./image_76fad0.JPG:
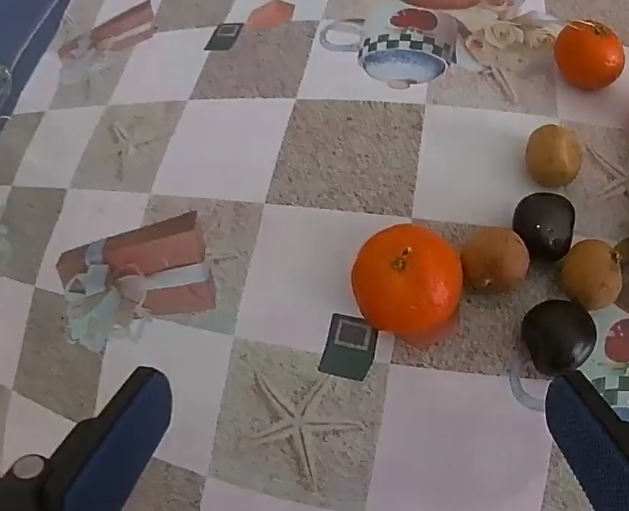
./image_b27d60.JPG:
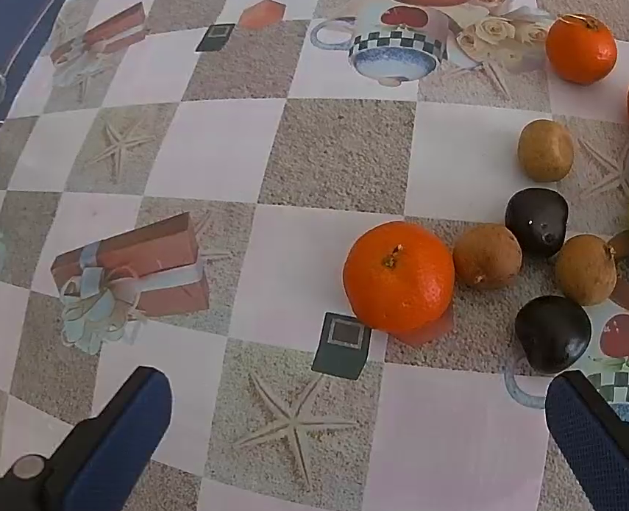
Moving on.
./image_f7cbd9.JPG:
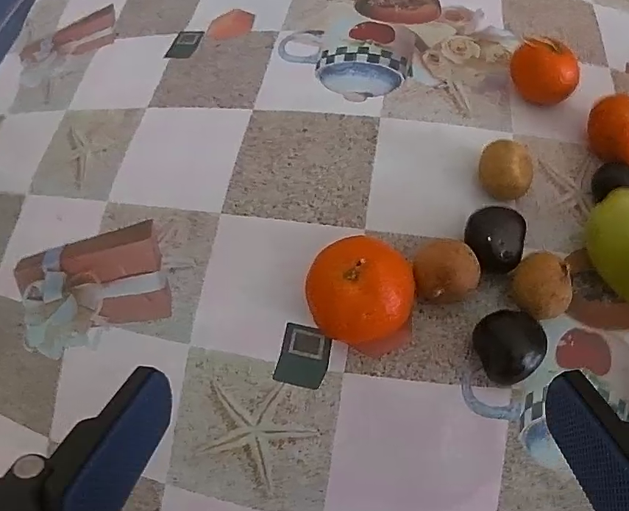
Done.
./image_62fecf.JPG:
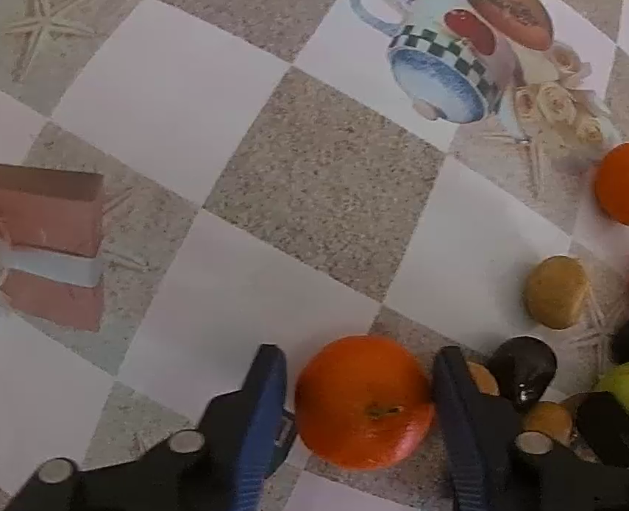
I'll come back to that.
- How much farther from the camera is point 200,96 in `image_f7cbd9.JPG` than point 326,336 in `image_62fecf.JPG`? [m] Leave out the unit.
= 0.091
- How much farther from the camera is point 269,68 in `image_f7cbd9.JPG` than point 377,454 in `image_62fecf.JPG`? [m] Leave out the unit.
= 0.122
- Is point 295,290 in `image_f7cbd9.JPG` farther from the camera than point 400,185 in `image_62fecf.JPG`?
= yes
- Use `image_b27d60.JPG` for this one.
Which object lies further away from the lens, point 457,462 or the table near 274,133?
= table near 274,133
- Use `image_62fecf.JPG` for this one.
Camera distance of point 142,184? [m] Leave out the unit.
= 0.138
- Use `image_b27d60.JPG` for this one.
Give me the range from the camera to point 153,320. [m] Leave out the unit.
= 0.197
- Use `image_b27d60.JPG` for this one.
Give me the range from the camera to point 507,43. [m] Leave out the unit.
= 0.205
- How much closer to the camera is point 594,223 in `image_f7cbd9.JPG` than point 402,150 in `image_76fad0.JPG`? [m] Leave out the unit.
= 0.044
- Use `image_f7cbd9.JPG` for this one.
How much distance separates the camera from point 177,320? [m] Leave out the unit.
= 0.189
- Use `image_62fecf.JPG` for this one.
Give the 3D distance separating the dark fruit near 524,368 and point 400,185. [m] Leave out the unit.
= 0.076
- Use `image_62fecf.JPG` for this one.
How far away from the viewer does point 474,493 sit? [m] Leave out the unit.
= 0.074
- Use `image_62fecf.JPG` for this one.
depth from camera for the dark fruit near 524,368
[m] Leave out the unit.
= 0.133
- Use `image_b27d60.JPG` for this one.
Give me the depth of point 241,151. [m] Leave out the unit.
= 0.217
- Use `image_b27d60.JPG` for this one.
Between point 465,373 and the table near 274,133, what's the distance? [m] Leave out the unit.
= 0.141
